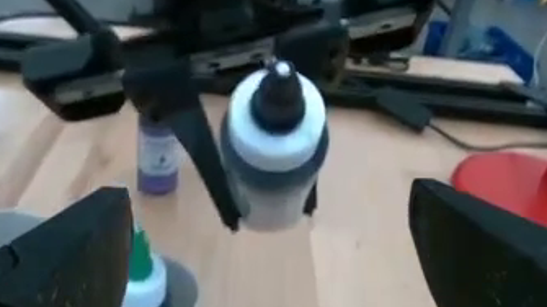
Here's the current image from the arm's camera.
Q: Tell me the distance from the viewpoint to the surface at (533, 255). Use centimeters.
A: Somewhere near 7.6 cm.
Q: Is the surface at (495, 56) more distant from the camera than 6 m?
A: no
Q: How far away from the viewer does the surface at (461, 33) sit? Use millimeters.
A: Close to 2593 mm.
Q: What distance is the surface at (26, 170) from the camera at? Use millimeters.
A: 437 mm, roughly.
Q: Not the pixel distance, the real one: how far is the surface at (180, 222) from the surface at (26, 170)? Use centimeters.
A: About 14.7 cm, straight-line.
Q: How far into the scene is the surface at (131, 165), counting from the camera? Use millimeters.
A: 463 mm.
